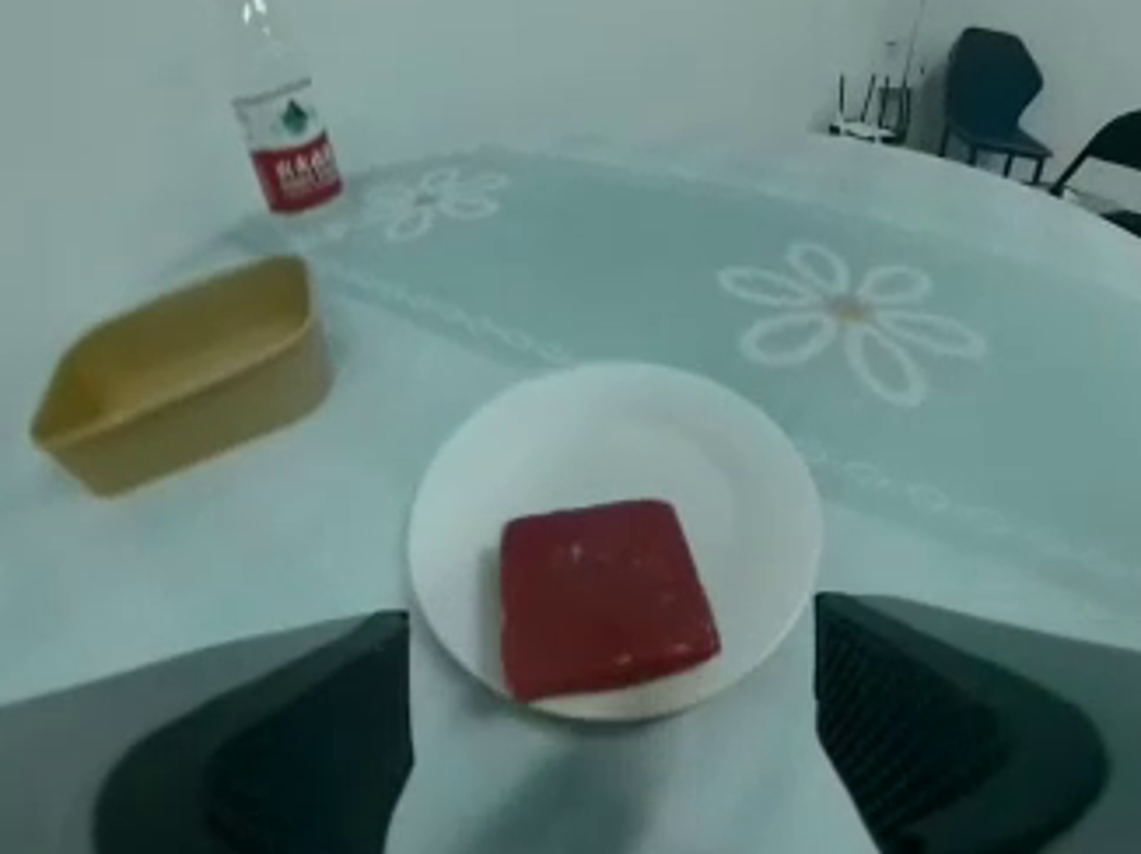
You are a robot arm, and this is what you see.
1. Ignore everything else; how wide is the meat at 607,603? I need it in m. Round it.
About 0.06 m
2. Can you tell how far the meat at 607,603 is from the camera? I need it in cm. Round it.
About 15 cm
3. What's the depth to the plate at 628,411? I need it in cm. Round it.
About 24 cm
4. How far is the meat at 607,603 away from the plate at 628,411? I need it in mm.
About 100 mm
